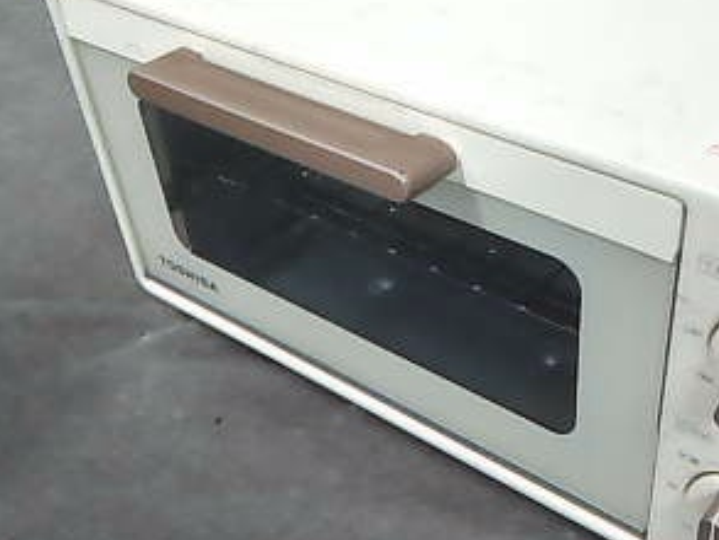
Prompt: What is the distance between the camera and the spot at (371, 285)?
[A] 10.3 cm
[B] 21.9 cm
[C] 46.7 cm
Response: C

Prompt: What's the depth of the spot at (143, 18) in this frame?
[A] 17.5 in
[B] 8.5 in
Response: A

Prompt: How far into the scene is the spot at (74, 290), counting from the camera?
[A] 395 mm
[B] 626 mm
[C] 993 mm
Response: B

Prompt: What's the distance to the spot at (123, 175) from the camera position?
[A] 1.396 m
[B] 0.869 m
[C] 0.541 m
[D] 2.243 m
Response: C

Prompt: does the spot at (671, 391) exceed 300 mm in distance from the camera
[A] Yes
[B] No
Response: A

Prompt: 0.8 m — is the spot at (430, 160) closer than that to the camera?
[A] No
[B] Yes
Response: B

